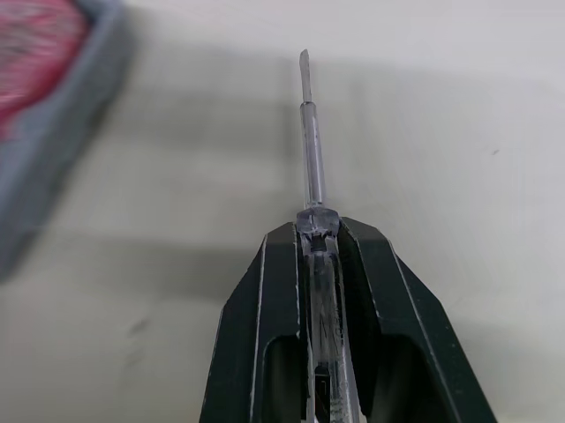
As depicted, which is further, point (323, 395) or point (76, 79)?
point (76, 79)

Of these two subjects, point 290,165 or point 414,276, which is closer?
point 414,276

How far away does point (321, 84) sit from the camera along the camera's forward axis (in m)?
0.133

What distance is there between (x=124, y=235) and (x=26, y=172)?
0.033 metres

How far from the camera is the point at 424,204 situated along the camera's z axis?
0.373 feet

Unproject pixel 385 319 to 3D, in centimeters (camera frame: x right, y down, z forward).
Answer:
(1.8, 1.9, 6.0)

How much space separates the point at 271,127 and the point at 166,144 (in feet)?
0.123

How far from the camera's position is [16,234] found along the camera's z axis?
0.323 ft

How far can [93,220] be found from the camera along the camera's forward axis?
109 mm

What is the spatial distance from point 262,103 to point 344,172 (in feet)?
0.134

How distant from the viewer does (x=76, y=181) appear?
11.3 cm

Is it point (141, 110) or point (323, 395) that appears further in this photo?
point (141, 110)

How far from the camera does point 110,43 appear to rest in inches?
4.74

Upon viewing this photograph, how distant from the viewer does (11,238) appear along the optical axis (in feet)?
0.320

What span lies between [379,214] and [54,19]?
129 millimetres

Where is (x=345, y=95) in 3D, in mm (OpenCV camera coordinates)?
(23, -44, 131)

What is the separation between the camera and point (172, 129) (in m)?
0.123

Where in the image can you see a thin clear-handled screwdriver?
(309, 132)
